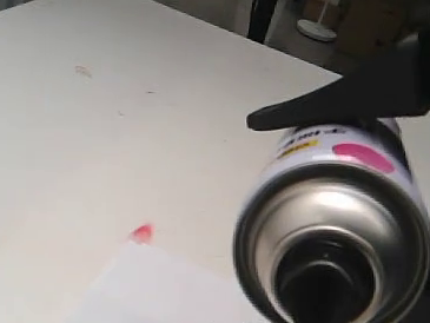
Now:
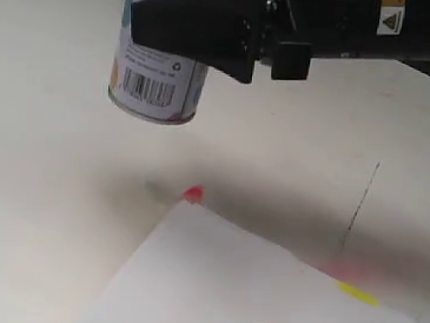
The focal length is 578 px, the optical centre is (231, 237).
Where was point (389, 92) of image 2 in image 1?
hidden
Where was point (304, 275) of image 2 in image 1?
hidden
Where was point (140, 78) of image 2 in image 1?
moved
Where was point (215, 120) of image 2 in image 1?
[161, 153]
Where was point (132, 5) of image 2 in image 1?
moved
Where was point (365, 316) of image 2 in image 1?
out of view
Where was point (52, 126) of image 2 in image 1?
out of view
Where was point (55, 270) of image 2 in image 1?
out of view
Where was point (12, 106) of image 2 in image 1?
out of view
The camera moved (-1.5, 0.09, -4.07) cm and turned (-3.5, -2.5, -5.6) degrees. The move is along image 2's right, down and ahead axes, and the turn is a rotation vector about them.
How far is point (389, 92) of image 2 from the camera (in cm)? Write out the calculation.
Same point in image 1: hidden, so can't triangulate
Depth ≈ 73.5 cm
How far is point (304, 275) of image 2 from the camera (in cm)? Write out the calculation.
Same point in image 1: hidden, so can't triangulate
Depth ≈ 42.0 cm
